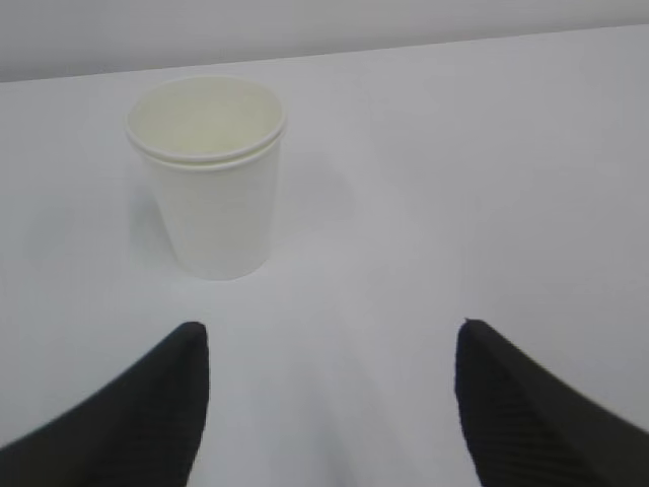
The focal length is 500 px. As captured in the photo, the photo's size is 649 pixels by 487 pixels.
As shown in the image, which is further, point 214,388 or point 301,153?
point 301,153

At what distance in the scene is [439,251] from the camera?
0.921ft

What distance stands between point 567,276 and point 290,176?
0.17 metres

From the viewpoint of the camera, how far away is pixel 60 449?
0.07 m

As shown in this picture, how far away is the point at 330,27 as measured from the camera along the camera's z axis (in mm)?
486

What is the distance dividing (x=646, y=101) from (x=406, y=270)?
12.04 inches

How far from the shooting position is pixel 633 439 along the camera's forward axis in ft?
0.23

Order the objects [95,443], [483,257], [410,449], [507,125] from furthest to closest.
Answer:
1. [507,125]
2. [483,257]
3. [410,449]
4. [95,443]

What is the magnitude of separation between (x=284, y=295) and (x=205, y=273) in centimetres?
4.2

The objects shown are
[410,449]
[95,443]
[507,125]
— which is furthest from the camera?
[507,125]

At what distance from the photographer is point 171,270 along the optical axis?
0.859 ft

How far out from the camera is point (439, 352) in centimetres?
23.0

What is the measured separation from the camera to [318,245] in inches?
11.07

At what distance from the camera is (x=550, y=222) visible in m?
0.30

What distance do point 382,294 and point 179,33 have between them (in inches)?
12.66

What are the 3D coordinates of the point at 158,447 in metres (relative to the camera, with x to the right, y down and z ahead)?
(-0.028, 0.037, 0.084)

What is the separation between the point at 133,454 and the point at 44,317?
0.628 feet

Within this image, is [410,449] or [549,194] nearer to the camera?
[410,449]

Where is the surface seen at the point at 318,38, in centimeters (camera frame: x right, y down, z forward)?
(-0.6, -18.4, 48.9)

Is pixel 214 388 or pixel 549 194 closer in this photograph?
pixel 214 388

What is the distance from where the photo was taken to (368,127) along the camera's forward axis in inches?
14.81

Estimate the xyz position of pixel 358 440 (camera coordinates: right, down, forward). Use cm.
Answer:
(1.3, 8.4, 19.8)

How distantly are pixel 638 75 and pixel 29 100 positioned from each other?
1.703ft
